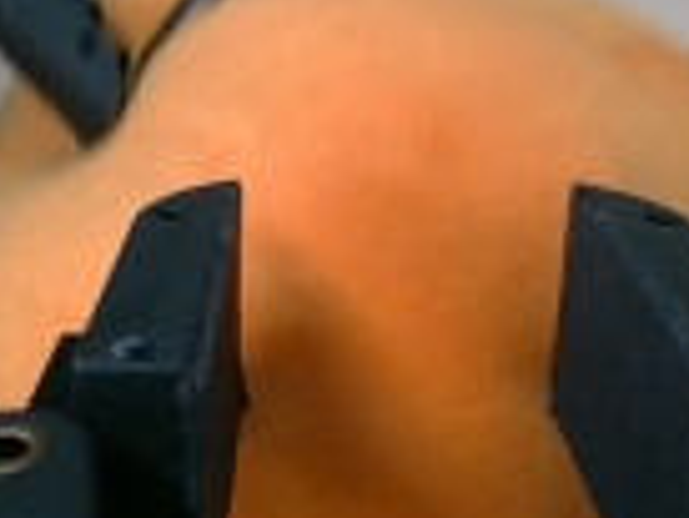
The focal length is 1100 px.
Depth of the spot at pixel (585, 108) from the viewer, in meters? The camera is 0.11 meters from the spot at pixel (585, 108).
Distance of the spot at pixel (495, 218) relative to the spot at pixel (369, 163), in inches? Somewhere around 1 inch.
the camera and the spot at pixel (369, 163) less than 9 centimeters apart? No
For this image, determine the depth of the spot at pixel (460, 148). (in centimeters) Close to 11 centimeters.
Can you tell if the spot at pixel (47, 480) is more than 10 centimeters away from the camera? No
